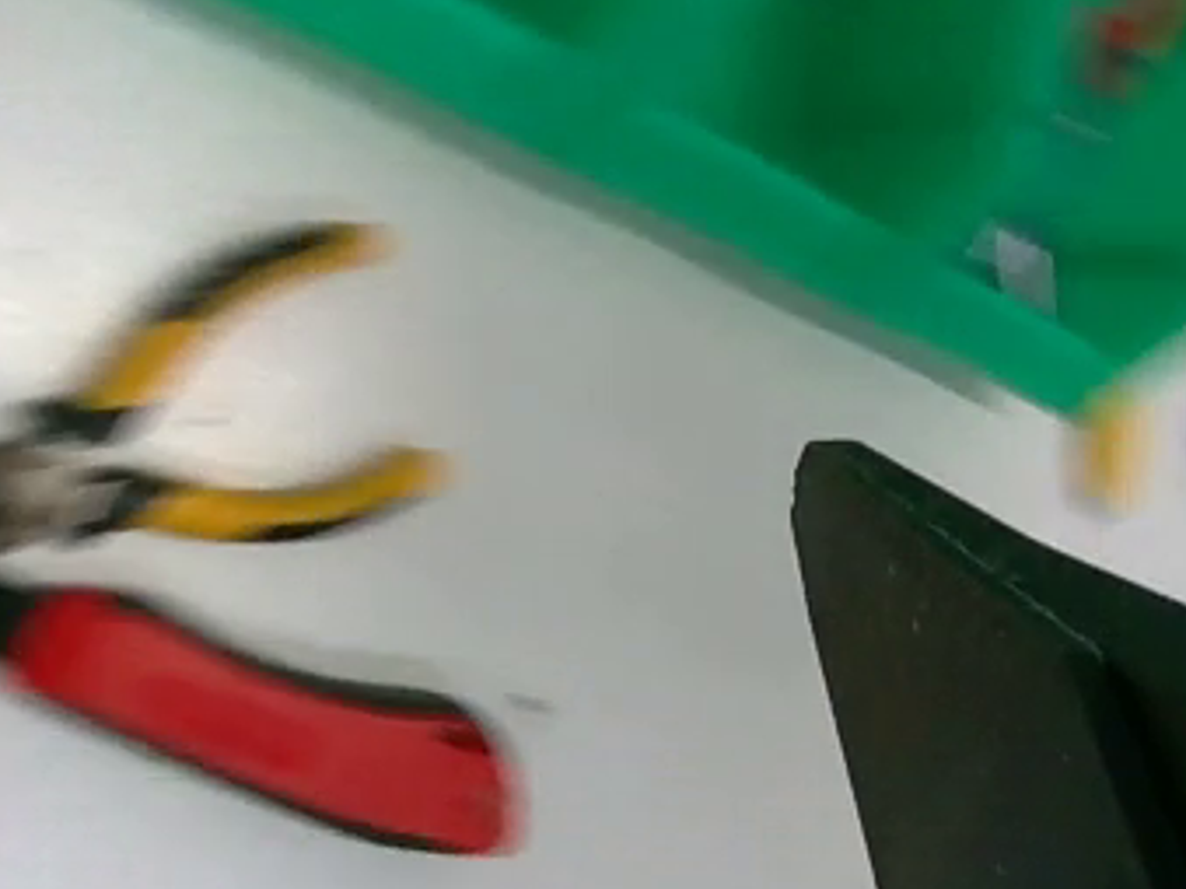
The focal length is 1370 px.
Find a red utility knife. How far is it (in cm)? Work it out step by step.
Position in the image: (393, 764)
Endpoints: (223, 778), (261, 658)
Apparent size = √((261 - 223)² + (778 - 658)²) = 126 px
Physical size ≈ 2.9 cm
Distance = focal length × physical size / apparent size = 1370 × 2.9 / 126 = 31.5 cm
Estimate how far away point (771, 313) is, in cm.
43.9
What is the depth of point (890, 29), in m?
0.421
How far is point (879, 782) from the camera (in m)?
0.123
